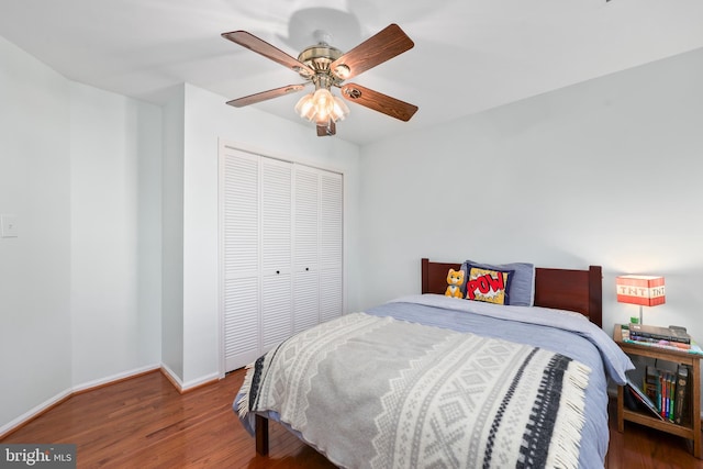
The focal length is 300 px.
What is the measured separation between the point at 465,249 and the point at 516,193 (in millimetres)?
695

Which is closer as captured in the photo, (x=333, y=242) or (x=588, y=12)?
(x=588, y=12)

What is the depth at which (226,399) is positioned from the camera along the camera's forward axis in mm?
2270

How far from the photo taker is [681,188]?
202cm

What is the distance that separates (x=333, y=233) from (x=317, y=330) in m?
1.98

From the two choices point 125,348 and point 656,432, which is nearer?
point 656,432

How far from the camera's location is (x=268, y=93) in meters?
1.76

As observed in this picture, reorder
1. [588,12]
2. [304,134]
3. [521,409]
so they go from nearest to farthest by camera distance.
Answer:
[521,409] → [588,12] → [304,134]

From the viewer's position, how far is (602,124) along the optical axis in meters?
2.29

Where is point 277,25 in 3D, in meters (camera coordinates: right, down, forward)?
(-0.42, -1.19, 1.71)

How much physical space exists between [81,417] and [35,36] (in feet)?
8.03

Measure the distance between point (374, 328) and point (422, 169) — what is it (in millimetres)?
2117

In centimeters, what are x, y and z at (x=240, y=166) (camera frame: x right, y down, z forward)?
(-101, -62, 272)

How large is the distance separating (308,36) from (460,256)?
232 centimetres

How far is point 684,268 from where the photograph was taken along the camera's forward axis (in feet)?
6.55

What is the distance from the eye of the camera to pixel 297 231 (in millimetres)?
3225

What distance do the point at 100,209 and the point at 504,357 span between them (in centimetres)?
308

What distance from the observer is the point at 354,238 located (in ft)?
12.8

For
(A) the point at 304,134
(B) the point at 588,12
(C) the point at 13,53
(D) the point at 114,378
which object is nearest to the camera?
(B) the point at 588,12

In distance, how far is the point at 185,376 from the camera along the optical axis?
2.36 meters

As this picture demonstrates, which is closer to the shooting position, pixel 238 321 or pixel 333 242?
pixel 238 321

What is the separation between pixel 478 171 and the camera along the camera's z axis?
9.62ft

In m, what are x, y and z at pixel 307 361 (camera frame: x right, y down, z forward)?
(-0.22, 0.62, 1.46)
